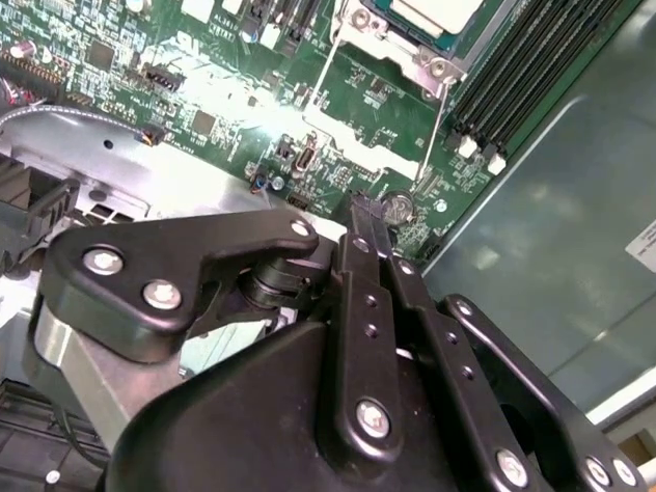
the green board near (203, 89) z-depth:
9 inches.
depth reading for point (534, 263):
8 inches.
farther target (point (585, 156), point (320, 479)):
Point (585, 156).
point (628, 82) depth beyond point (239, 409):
5 inches.
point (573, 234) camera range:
7 inches.
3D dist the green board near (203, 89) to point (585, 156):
8 inches.
